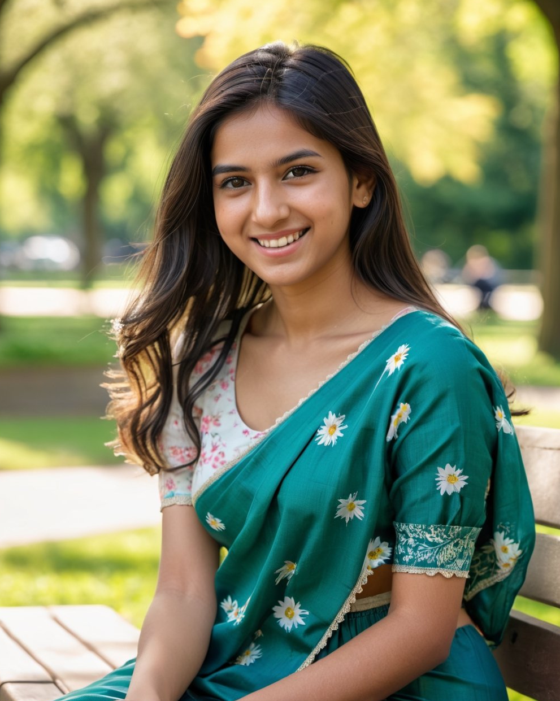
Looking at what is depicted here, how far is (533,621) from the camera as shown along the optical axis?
259 centimetres

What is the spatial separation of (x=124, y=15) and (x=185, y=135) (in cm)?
1859

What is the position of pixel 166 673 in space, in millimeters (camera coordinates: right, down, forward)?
(-245, 695, 2312)

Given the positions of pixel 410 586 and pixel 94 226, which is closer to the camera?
pixel 410 586

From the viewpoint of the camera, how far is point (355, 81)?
8.09 feet

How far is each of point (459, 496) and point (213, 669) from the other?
755 millimetres

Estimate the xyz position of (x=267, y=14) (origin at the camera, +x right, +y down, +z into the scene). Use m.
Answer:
(-0.18, -4.55, 14.44)

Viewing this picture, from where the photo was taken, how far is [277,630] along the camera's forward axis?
2.34 meters

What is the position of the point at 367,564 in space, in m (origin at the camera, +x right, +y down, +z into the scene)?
(0.18, 0.45, 2.24)

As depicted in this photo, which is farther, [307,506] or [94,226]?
[94,226]

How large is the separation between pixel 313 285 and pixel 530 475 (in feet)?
2.41

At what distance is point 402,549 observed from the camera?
84.2 inches

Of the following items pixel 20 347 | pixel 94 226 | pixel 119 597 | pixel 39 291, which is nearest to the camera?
pixel 119 597

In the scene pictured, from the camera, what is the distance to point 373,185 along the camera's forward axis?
99.8 inches

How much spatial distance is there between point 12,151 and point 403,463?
3321 centimetres

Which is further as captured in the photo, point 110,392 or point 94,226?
point 94,226

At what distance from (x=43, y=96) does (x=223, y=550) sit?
65.3ft

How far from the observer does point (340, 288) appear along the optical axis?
2.55 meters

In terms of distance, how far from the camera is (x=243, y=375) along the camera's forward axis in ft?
8.81

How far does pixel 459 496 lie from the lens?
2107mm

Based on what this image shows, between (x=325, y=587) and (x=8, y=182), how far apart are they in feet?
160

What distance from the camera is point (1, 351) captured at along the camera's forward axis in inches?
527

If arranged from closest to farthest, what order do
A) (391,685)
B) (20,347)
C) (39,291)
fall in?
(391,685), (20,347), (39,291)
